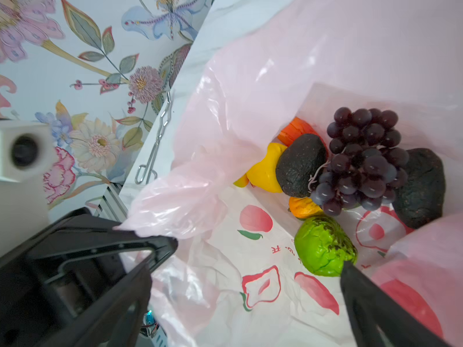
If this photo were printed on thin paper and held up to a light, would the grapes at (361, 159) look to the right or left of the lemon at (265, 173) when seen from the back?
left
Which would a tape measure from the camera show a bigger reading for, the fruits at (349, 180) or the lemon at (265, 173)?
the lemon
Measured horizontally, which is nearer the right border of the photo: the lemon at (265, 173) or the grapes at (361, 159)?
the grapes
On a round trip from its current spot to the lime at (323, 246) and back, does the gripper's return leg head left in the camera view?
yes
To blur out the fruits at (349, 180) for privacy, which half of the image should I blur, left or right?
right
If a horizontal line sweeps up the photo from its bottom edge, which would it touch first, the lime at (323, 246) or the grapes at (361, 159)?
the lime
